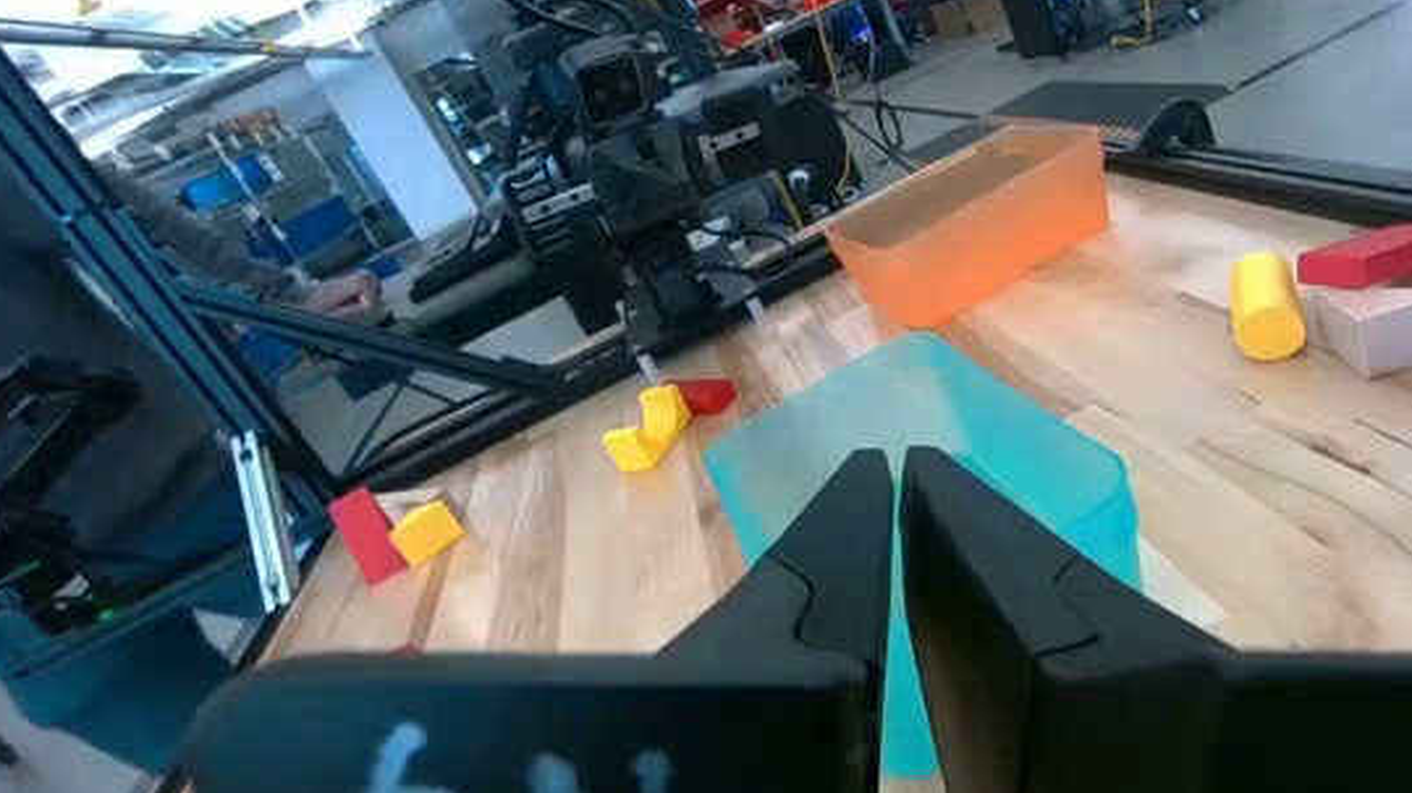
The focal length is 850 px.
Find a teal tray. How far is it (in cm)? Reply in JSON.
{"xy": [912, 396], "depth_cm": 43.6}
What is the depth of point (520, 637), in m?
0.460
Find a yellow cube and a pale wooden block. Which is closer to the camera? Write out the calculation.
Yellow cube: pixel (428, 529), depth ~ 59.8 cm
Pale wooden block: pixel (1394, 331), depth ~ 35.0 cm
Comparison: 35.0 < 59.8
Closer: pale wooden block
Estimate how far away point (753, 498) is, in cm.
42.0
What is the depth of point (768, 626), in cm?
6.1
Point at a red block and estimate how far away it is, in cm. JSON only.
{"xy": [1384, 255], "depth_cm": 37.5}
